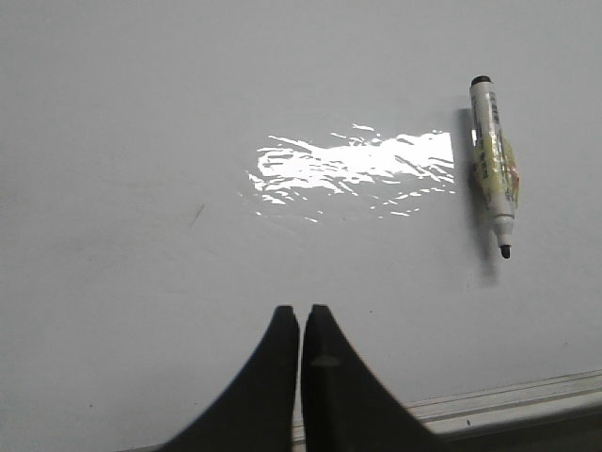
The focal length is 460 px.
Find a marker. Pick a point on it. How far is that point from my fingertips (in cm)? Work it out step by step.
Where the fingertips would meet: pixel (299, 339), depth ~ 11.6 cm
Marker: pixel (494, 157), depth ~ 29.5 cm
Ahead = object depth - fingertip depth = 29.5 - 11.6 = 17.9 cm
Right of the fingertips ~ 12.2 cm
Down from the fingertips ~ -6.4 cm
Total distance = sqrt(ahead**2 + right**2 + down**2) = sqrt(17.9**2 + 12.2**2 + (-6.4)**2) = 22.6 cm
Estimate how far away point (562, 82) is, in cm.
35.3
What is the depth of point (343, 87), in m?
0.338
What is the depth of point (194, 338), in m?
0.256
